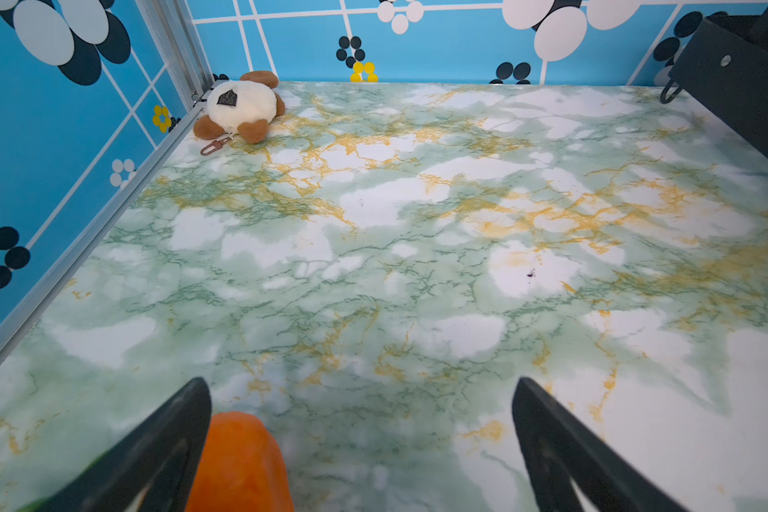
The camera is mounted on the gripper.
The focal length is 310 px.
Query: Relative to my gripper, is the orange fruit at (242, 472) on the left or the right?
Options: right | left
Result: left
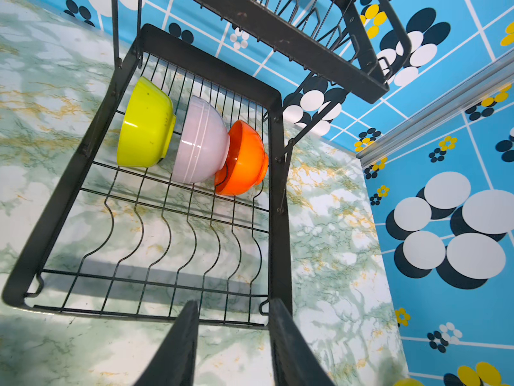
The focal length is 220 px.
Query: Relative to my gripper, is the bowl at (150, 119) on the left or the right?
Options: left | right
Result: left
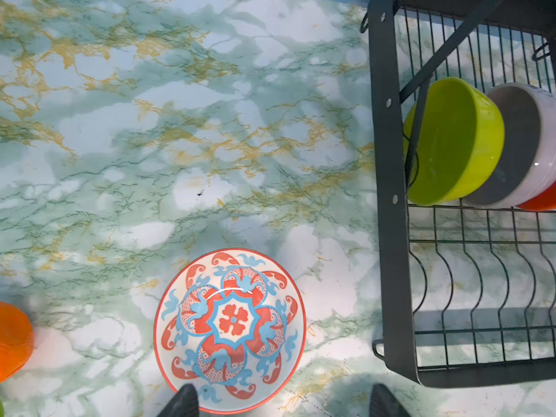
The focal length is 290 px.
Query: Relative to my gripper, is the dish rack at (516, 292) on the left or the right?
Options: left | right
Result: right
